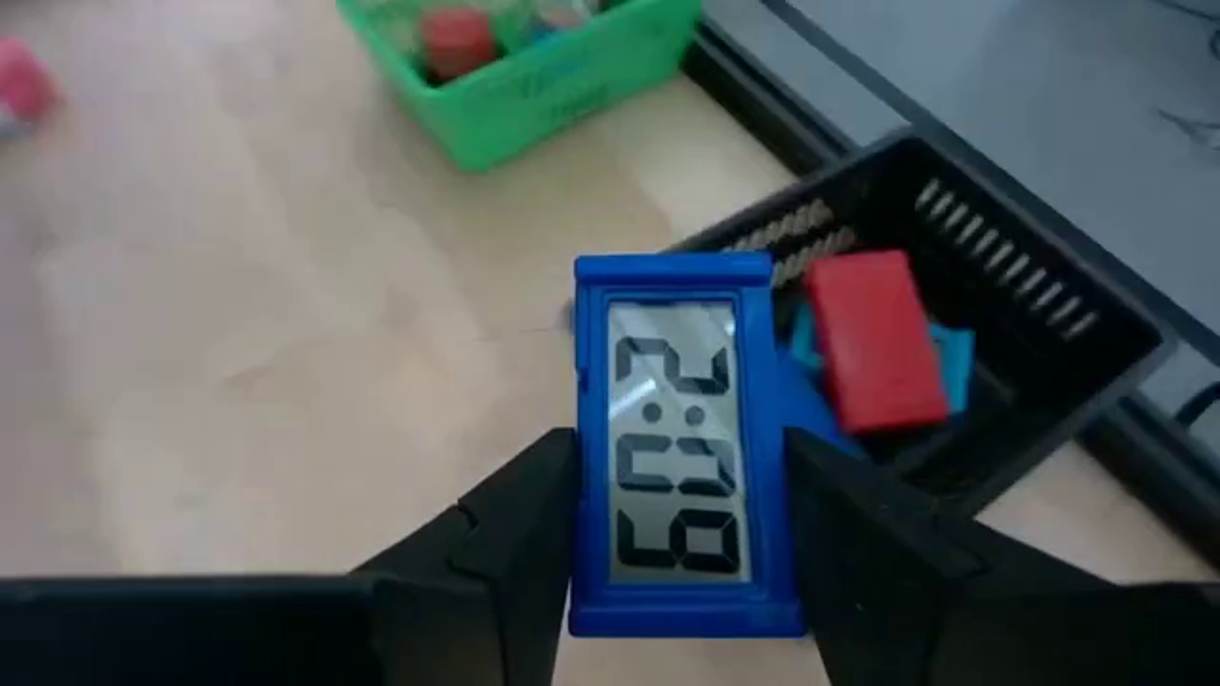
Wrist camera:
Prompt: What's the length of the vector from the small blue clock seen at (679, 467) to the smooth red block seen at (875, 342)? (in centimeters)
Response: Between the small blue clock seen at (679, 467) and the smooth red block seen at (875, 342), the distance is 13.9 cm.

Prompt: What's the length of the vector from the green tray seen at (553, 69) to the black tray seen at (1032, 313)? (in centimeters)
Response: Between the green tray seen at (553, 69) and the black tray seen at (1032, 313), the distance is 20.7 cm.

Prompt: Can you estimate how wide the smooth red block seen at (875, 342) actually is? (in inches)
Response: For the smooth red block seen at (875, 342), the width is 1.5 in.

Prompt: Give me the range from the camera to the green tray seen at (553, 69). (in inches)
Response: In this image, the depth of the green tray seen at (553, 69) is roughly 10.2 in.

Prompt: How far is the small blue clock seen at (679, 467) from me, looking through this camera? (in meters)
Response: The camera is separated from the small blue clock seen at (679, 467) by 0.097 m.

